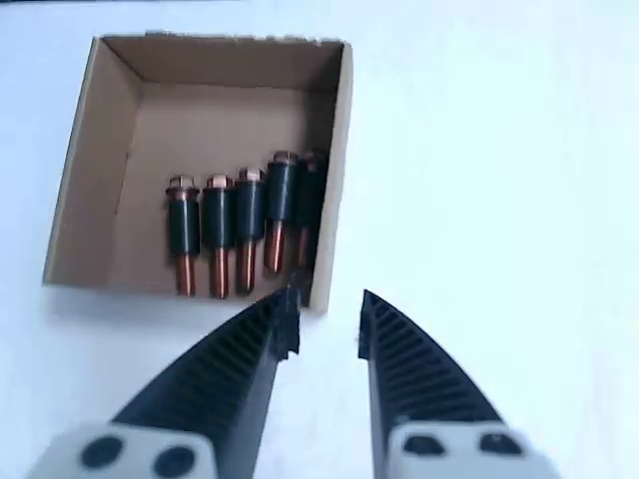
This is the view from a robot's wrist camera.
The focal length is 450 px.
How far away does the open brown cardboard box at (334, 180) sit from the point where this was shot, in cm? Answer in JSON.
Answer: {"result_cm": 24.9}
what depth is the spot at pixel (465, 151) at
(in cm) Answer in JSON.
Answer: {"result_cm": 27.7}
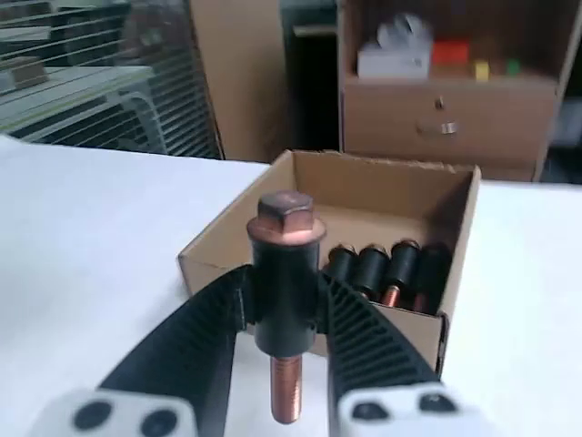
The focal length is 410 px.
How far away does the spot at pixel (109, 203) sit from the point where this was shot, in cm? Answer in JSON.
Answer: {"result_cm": 38.0}
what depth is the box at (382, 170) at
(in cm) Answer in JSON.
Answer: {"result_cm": 33.8}
